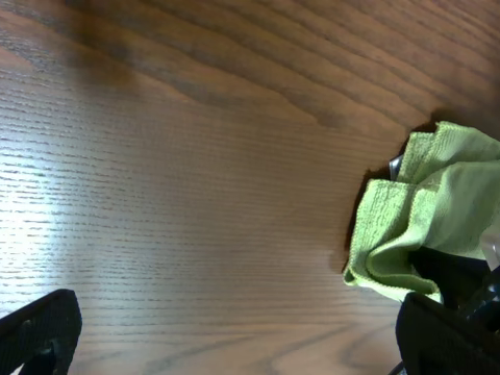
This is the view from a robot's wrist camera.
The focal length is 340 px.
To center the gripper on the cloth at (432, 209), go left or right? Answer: right
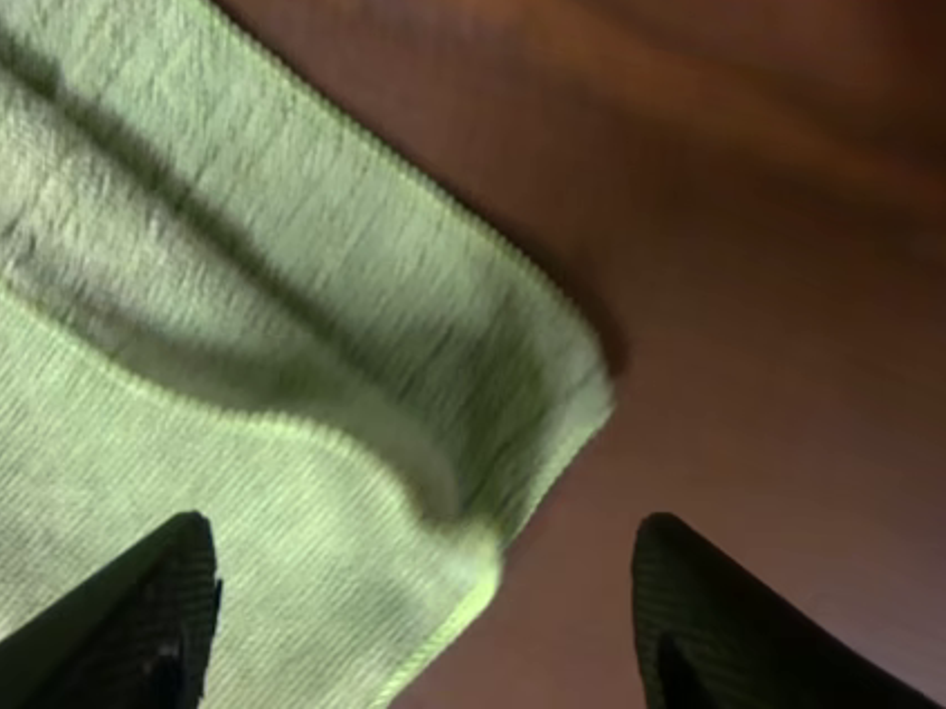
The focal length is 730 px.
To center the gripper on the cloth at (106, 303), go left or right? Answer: left
